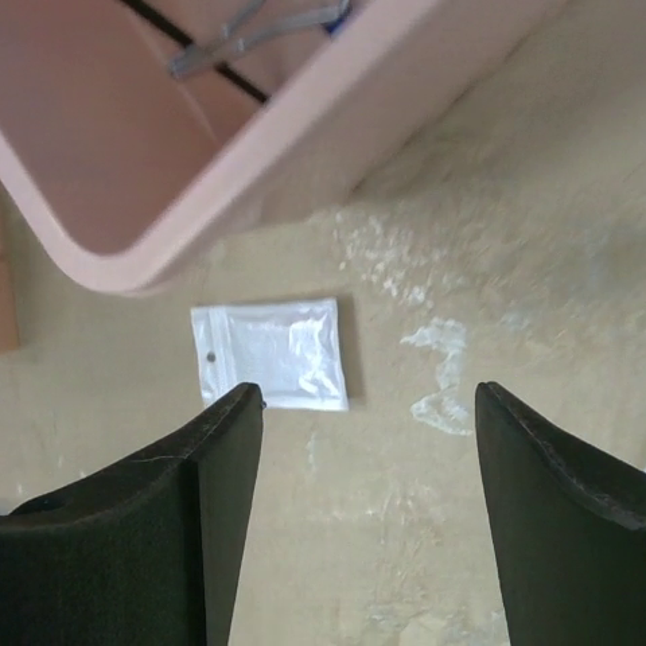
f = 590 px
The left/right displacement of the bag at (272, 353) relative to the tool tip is 5.5 centimetres to the left.
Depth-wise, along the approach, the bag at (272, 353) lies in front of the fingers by 11.2 centimetres.
